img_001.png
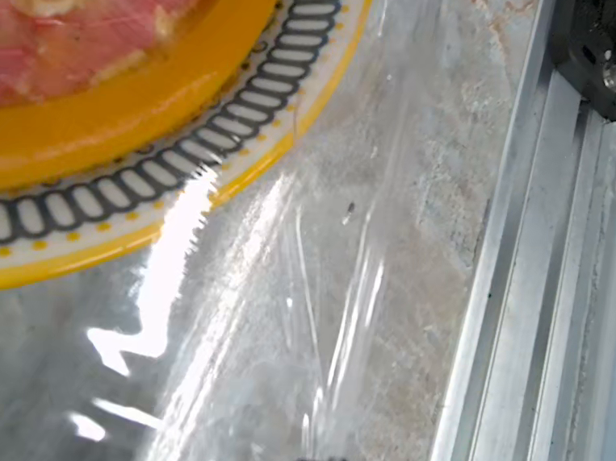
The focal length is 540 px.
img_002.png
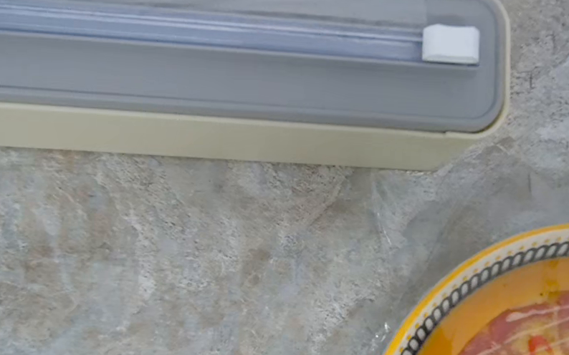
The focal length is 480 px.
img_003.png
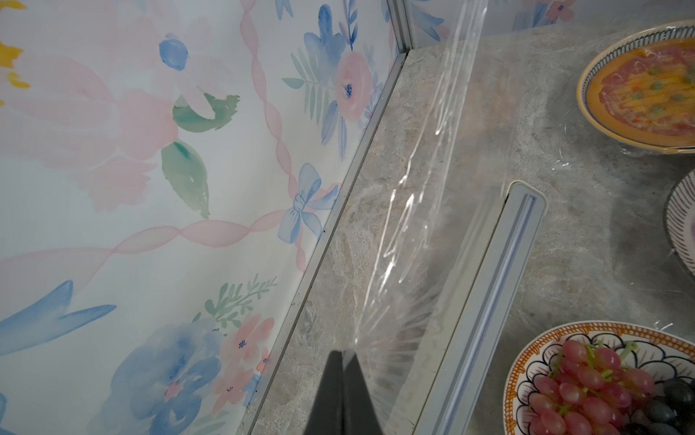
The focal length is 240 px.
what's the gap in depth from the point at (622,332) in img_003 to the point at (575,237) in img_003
Approx. 75 millimetres
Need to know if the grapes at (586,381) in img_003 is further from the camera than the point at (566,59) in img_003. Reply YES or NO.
NO
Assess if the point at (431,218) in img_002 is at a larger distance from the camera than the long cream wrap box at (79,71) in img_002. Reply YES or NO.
YES
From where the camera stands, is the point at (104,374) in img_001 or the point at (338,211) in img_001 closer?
The point at (104,374) in img_001
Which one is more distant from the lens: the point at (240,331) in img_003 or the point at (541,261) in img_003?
The point at (240,331) in img_003
